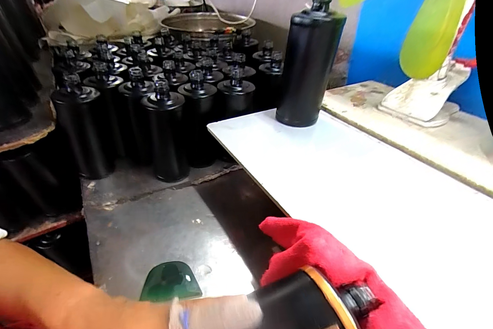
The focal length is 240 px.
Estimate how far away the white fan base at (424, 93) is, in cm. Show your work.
Endpoints: (394, 88), (457, 111)
Actual size: about 12.4 cm
Apparent size = sqrt((457 - 394)^2 + (111 - 88)^2) = 67 px
Depth = focal length * actual size / apparent size = 240 * 12.4 / 67 = 44.4 cm
